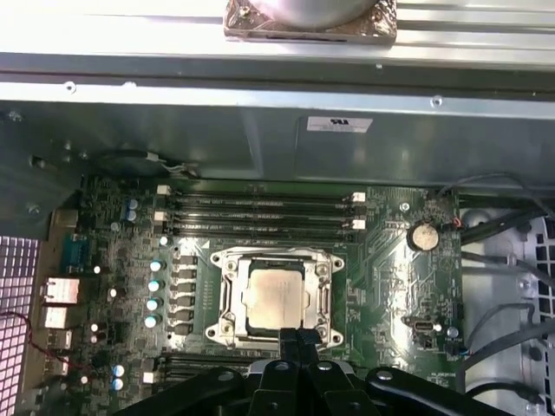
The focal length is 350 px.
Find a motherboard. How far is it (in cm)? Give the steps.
Pixel: (193, 269)
Edge pixels: (45, 299), (460, 277)
Size in pixels = sqrt((460 - 45)**2 + (299 - 277)**2) = 416 px
Physical size ~ 30.9 cm
Depth = focal length * physical size / size in pixels = 350 * 30.9 / 416 = 26.0 cm
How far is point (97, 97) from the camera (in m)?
0.130
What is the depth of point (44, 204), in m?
0.214
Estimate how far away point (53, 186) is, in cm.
21.2
